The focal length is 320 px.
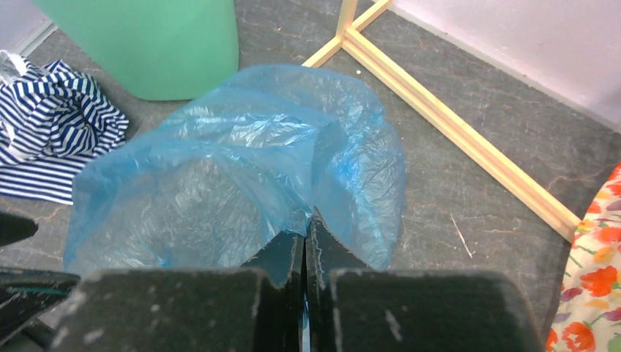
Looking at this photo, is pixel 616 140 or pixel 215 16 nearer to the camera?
pixel 215 16

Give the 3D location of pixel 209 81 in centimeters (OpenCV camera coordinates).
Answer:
(-14.6, -14.2, 46.6)

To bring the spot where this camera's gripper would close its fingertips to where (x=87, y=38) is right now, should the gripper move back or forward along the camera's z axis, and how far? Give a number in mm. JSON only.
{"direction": "forward", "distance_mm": 195}

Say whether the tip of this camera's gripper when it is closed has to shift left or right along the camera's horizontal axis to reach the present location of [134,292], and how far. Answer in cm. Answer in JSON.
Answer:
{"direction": "left", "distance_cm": 1.6}

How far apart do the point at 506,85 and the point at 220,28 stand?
19.20 inches

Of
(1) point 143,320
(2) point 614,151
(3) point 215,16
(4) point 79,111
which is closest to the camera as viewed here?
(1) point 143,320

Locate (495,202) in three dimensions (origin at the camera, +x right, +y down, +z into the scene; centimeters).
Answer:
(29.2, 3.9, 49.2)

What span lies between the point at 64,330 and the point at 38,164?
0.551m

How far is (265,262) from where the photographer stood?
8.1 cm

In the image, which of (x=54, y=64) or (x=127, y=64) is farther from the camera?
(x=54, y=64)

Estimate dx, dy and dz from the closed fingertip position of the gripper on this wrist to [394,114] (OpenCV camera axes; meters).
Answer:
(0.142, -0.119, 0.371)

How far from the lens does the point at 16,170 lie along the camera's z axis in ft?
1.446

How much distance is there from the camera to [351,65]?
53.9cm

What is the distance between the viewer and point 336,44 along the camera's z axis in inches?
20.57

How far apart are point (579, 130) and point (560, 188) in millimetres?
119

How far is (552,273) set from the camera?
46.8 centimetres

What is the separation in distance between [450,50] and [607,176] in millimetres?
333

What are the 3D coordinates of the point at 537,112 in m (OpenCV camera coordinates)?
(0.396, -0.112, 0.544)

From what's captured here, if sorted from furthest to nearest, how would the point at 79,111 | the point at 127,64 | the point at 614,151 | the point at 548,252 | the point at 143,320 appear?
the point at 614,151 → the point at 548,252 → the point at 79,111 → the point at 127,64 → the point at 143,320

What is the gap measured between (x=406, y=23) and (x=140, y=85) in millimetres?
459

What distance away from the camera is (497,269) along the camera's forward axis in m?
0.464

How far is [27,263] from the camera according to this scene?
0.418 meters

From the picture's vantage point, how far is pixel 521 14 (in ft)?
1.632

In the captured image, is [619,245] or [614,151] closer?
[619,245]

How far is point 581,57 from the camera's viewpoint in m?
0.505

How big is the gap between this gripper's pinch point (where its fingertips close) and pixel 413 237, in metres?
0.362

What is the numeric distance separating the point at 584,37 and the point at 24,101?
780mm
